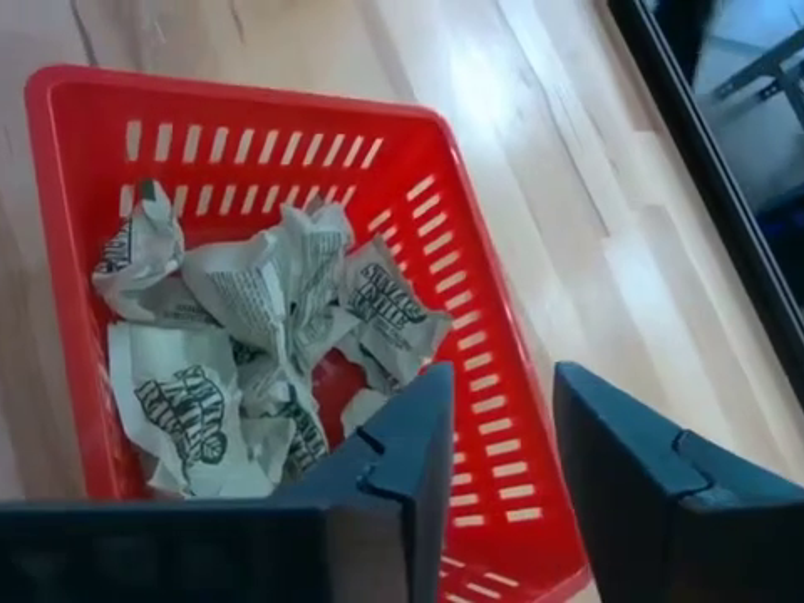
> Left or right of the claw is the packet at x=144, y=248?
left
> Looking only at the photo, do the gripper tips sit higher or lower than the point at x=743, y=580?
higher
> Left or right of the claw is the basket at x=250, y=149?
left
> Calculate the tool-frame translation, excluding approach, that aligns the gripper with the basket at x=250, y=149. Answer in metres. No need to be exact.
left: 0.07, up: 0.04
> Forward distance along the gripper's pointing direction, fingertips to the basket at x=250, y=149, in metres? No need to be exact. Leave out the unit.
0.07
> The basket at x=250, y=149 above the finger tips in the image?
yes
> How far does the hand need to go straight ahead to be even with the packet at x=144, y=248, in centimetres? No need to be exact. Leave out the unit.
4
